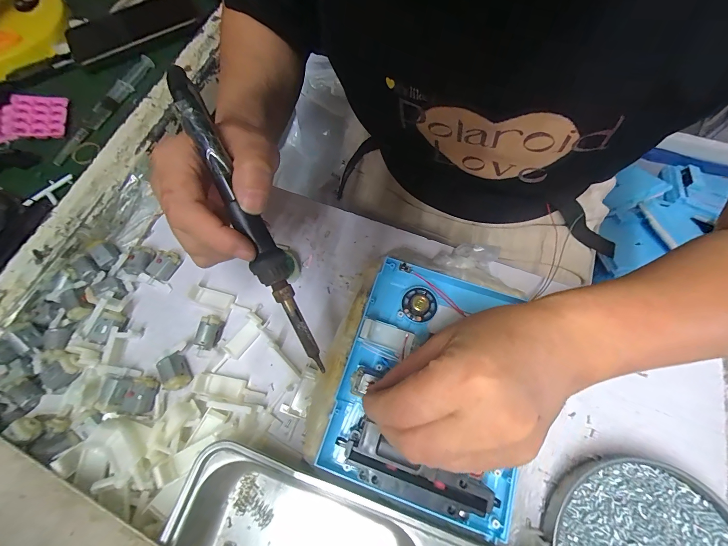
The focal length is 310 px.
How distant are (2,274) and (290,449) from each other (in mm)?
314

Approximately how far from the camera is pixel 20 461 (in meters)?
0.217

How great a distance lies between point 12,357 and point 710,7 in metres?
0.505

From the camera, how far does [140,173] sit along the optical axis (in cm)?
33.5

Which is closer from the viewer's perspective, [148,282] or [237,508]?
[237,508]

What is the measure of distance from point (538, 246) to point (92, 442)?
452 millimetres

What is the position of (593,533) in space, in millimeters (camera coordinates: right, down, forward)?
(164, 186, 220)

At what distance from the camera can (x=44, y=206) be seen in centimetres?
32.0

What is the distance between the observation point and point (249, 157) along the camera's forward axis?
17.2 cm

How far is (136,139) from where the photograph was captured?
1.127ft

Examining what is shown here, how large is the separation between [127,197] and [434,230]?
343 millimetres

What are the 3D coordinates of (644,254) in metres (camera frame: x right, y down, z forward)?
(0.560, -0.038, 0.614)

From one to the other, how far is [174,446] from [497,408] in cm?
24.1

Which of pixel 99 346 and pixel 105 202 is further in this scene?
pixel 105 202

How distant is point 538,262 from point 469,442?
27.2 cm

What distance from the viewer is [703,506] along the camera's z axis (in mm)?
219

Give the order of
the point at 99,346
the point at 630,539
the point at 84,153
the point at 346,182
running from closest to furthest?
the point at 630,539, the point at 99,346, the point at 84,153, the point at 346,182

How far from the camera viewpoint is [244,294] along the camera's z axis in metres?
0.295

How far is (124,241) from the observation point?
0.316 metres

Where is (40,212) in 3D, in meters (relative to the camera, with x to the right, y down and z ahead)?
(-0.330, -0.062, 0.314)

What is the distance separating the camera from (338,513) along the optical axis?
0.765ft

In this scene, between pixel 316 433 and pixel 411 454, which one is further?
pixel 316 433

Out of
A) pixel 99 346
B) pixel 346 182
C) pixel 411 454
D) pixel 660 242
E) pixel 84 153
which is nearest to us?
pixel 411 454
